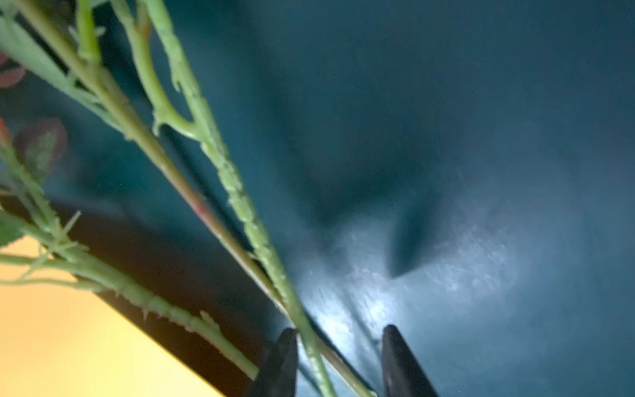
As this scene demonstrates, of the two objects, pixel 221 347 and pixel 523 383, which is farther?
pixel 221 347

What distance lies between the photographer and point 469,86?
0.081 metres

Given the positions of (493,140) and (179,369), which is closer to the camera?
(493,140)

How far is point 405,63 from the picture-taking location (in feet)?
0.274

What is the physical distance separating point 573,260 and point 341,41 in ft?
0.346

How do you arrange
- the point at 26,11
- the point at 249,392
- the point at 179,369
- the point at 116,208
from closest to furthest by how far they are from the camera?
the point at 249,392, the point at 26,11, the point at 116,208, the point at 179,369

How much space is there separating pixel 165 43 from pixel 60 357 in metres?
0.194

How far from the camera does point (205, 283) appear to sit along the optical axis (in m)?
0.132

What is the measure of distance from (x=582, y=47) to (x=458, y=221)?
0.059m

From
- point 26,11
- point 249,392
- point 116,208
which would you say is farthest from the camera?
point 116,208

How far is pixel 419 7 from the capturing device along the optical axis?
7.8cm

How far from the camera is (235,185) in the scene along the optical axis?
0.108m

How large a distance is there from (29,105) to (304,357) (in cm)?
16.3

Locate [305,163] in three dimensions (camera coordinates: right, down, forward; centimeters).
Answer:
(-0.4, -1.3, 10.2)

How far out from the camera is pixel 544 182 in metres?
0.084

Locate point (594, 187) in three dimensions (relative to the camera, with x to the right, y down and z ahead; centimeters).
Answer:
(8.8, -0.3, 8.1)

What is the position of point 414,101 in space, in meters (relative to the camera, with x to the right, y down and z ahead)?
(0.032, -0.030, 0.086)

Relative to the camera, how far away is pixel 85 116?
11.8 centimetres

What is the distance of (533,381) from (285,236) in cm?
11.4

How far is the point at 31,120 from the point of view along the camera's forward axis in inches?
4.93

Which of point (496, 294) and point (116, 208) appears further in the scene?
point (116, 208)

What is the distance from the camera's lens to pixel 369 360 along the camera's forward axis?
122 millimetres

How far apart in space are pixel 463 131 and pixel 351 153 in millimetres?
38
